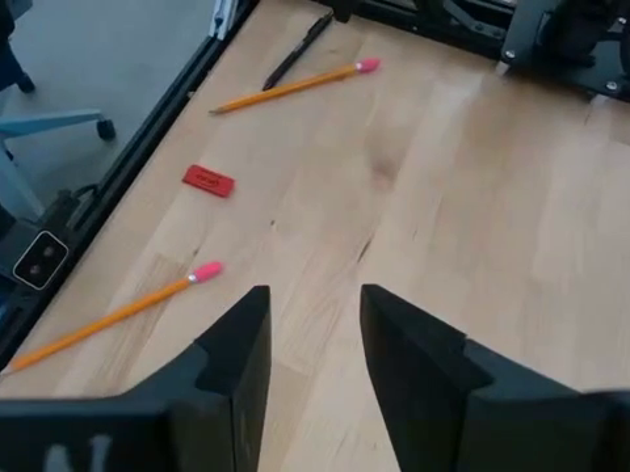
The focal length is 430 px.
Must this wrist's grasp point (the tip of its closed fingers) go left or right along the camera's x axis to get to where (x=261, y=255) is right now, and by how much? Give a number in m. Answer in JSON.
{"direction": "left", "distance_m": 0.051}

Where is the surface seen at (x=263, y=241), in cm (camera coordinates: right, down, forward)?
(-4.9, 0.5, 39.5)

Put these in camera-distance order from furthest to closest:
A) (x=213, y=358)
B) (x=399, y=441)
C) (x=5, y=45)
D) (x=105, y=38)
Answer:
1. (x=105, y=38)
2. (x=5, y=45)
3. (x=399, y=441)
4. (x=213, y=358)

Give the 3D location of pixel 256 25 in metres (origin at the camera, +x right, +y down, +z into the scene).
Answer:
(-0.072, -0.256, 0.512)

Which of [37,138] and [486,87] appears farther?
[37,138]

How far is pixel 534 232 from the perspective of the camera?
0.422 meters

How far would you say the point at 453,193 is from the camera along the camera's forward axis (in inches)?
17.05

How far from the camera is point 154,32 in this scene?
1610 millimetres

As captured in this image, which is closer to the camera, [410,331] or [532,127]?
[410,331]

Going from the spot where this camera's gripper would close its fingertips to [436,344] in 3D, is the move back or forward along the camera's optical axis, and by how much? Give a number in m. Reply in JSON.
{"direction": "back", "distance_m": 0.032}

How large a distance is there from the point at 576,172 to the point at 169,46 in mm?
1542

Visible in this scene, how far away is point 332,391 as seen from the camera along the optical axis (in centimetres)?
34.6

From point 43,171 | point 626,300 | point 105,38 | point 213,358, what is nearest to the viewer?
point 213,358

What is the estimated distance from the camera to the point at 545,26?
19.31 inches

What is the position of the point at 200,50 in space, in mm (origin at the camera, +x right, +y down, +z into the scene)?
(-135, -217, 486)

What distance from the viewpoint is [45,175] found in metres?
1.317

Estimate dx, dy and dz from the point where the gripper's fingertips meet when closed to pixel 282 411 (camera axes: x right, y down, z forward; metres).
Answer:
(-0.027, 0.121, 0.226)

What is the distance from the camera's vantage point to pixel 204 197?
16.11 inches

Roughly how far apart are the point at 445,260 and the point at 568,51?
27.8 centimetres

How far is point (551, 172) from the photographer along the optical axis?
0.453 metres

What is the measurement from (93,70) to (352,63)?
55.01 inches

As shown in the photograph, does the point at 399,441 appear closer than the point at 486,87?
Yes

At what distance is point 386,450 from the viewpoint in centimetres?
33.1

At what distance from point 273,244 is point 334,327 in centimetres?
9.3

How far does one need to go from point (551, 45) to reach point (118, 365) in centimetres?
54.3

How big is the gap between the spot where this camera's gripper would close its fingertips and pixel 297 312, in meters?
0.265

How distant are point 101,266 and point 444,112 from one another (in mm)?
385
